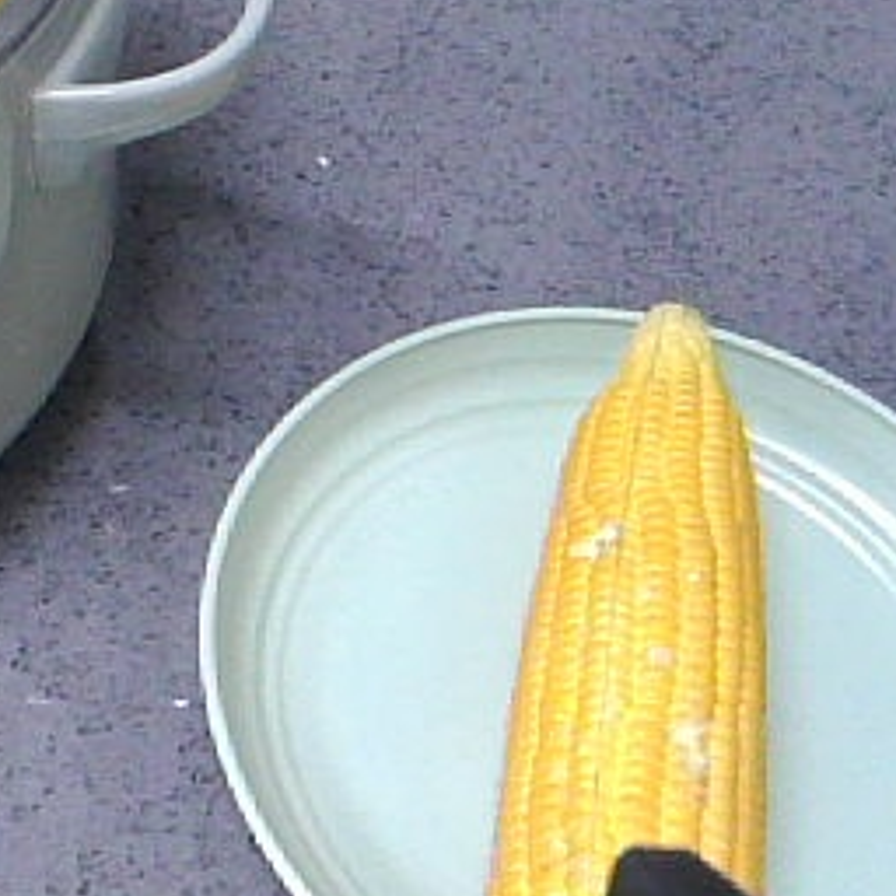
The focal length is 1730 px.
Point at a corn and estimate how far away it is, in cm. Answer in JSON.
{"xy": [638, 705], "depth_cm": 34.5}
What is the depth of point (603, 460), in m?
0.388
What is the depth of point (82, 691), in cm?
39.4
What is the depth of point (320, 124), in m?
0.503
